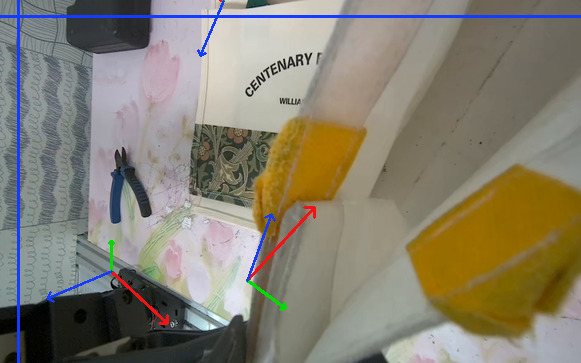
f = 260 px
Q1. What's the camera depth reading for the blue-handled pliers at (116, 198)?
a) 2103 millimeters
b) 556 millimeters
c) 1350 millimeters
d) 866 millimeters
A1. b

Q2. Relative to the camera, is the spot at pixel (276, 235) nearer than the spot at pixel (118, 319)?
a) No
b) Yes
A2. b

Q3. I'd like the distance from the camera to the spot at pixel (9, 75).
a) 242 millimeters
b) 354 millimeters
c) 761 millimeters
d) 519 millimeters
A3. d

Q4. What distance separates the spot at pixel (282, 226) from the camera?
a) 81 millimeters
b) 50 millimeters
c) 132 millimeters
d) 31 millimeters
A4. a

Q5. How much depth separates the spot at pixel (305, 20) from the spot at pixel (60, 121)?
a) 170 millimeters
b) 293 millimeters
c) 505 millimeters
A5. b

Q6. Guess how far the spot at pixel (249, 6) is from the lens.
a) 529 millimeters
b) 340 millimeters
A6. b

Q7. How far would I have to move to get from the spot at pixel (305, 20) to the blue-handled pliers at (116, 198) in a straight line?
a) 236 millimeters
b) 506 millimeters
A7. b

